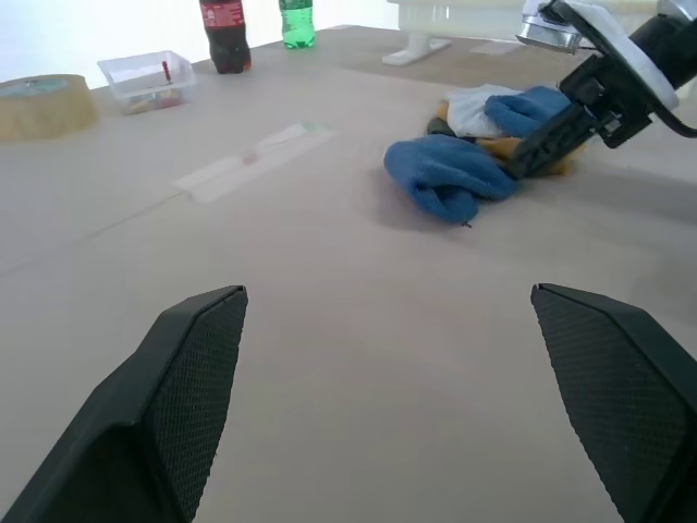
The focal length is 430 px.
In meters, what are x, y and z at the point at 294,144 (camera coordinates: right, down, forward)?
(-0.055, -0.119, 0.419)

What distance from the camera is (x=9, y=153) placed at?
44.8 cm

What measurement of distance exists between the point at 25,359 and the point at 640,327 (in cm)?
26.1

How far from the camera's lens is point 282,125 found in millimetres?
462

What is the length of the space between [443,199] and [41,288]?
26.6 cm

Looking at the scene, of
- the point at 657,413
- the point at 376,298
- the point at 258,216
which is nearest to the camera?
the point at 657,413

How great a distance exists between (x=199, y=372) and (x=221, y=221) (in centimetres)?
25.3

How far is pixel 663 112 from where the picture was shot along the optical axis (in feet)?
0.859

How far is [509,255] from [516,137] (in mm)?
139

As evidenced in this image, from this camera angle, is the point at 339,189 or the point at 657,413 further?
the point at 339,189

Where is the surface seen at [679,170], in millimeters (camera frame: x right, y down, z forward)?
(255, -73, 327)

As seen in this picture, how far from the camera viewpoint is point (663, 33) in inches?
9.99

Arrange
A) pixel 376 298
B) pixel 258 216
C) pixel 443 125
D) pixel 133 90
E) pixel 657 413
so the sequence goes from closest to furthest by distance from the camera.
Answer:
pixel 657 413, pixel 376 298, pixel 258 216, pixel 443 125, pixel 133 90

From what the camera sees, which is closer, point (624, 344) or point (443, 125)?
point (624, 344)

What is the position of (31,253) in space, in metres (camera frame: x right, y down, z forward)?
(-0.224, -0.008, 0.293)

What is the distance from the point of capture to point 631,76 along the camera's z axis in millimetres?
260

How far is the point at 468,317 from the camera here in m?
0.218

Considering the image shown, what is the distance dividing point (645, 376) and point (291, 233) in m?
0.245

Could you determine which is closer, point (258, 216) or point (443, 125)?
point (258, 216)

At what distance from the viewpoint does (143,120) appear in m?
0.505

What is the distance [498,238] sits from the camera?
272 mm

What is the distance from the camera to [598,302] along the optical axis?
0.081 meters

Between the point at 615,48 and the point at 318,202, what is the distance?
0.212 meters
